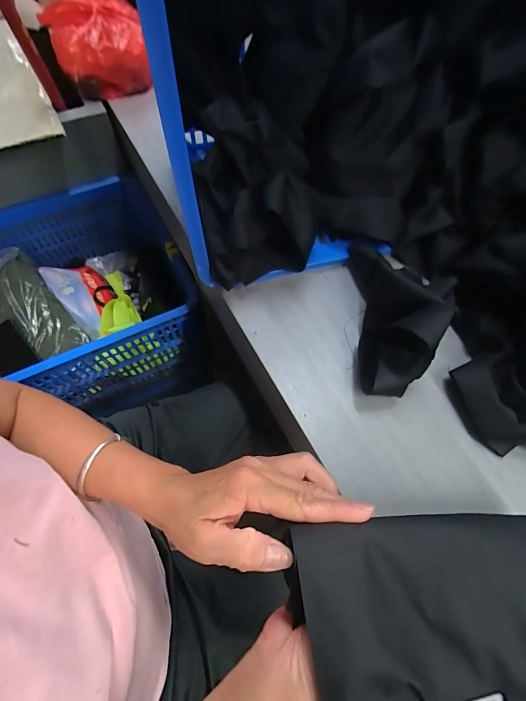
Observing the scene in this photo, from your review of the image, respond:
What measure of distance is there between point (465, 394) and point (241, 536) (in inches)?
13.10

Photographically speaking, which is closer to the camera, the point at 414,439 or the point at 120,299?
the point at 414,439

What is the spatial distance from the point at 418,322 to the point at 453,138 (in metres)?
0.296

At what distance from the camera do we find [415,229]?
46.9cm

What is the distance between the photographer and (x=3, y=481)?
0.222 m

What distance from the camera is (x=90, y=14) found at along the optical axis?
0.619 m

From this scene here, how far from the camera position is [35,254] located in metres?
0.810

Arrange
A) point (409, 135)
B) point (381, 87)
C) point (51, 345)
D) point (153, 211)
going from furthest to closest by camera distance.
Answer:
1. point (153, 211)
2. point (51, 345)
3. point (409, 135)
4. point (381, 87)

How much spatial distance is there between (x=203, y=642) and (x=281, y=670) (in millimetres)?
240

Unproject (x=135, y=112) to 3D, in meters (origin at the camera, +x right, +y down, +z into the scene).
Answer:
(-0.255, -0.476, 0.658)

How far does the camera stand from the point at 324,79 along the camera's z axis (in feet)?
1.364

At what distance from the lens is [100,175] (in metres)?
0.738

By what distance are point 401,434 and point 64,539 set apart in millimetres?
362

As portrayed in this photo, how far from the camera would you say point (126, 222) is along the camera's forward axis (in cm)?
83.9

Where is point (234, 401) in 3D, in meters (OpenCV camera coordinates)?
(-0.046, 0.084, 0.539)

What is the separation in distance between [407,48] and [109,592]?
2.180 feet

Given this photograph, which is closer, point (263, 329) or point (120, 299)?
point (263, 329)

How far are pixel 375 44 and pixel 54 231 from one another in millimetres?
757

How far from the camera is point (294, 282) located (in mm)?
495

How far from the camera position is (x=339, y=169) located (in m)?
0.457

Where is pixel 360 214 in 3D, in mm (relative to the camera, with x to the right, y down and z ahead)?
(140, -196, 474)

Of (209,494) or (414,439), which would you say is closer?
(209,494)

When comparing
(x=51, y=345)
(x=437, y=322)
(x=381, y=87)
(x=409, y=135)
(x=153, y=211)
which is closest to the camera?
(x=437, y=322)
